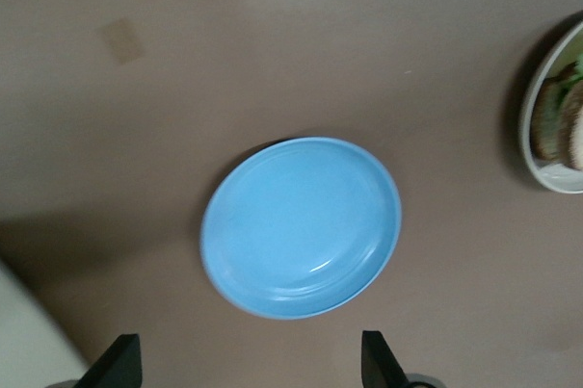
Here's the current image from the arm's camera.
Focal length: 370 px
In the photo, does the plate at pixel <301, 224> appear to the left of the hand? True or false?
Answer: false
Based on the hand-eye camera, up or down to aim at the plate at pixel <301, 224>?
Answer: up
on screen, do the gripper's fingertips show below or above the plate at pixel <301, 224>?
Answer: below
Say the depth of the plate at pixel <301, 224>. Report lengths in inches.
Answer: 14.9
